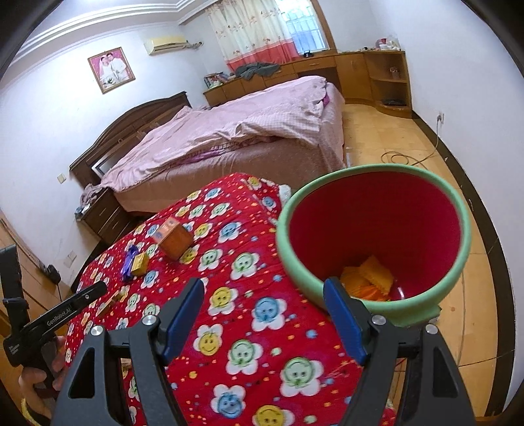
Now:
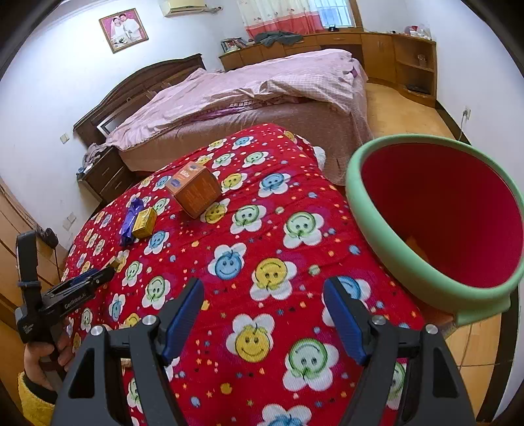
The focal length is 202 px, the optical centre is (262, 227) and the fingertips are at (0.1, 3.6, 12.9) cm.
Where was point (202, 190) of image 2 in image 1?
[178, 239]
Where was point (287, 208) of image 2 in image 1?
[236, 250]
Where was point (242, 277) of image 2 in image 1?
[204, 300]
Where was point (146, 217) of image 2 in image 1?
[141, 259]
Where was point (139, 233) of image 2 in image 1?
[136, 272]
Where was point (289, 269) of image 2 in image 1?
[233, 294]
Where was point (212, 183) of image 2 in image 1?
[185, 234]
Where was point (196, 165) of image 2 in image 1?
[174, 221]
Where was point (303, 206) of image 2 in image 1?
[247, 248]
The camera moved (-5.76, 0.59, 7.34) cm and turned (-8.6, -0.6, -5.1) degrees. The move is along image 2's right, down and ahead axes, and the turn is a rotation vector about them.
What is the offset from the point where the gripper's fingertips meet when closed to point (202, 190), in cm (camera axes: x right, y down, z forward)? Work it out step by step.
Same point in image 1: (178, 239)
Lens distortion: too large to triangulate
Depth ≈ 22.0 cm
Right of the camera ≈ -6.9 cm
Down from the camera ≈ -4.2 cm
From the fingertips = (right, down, depth) - fingertips = (-6.9, -4.2, 22.0) - (0.1, 3.6, 12.9) = (-7.0, -7.8, 9.1) cm
Would closing now pinch that exact spot? no
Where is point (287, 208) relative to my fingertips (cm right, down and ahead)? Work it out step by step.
Same point in image 1: (236, 250)
Lens distortion: small
Corrected for the turn = (236, 250) rotated by (8.6, 0.6, 5.1) degrees = (238, 217)
Shift in x = 238 - 287 = -49 px
Pixels from centre = 238 - 262 = -24 px
Depth = (focal length × move right - pixels from centre × move ahead) / shift = (202 × (-5.76) - (-24) × 7.34) / (-49) = (-1163.52 - (-176.16)) / (-49) = -987.36 / (-49) = 20.2 cm
Right of the camera = (x - centre x) × depth / focal length = (287 - 262) × 20.2 / 202 = 2.5 cm
Down from the camera = (y - centre y) × depth / focal length = (208 - 227) × 20.2 / 202 = -1.9 cm
From the fingertips = (right, down, depth) - fingertips = (2.5, -1.9, 20.2) - (0.1, 3.6, 12.9) = (2.4, -5.5, 7.3) cm
Would closing now pinch that exact spot? no
